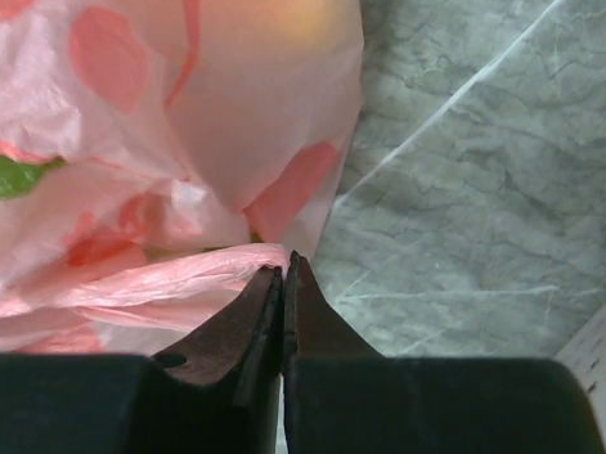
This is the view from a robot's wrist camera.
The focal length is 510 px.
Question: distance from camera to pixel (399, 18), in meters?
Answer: 0.176 m.

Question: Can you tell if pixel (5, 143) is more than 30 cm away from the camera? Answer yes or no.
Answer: No.

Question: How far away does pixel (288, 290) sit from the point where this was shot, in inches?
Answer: 4.6 in.

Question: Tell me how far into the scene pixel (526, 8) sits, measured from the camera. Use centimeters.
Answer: 16.2 cm.

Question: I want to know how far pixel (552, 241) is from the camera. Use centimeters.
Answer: 19.4 cm.

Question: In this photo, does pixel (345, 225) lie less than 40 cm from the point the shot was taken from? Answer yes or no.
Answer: Yes.

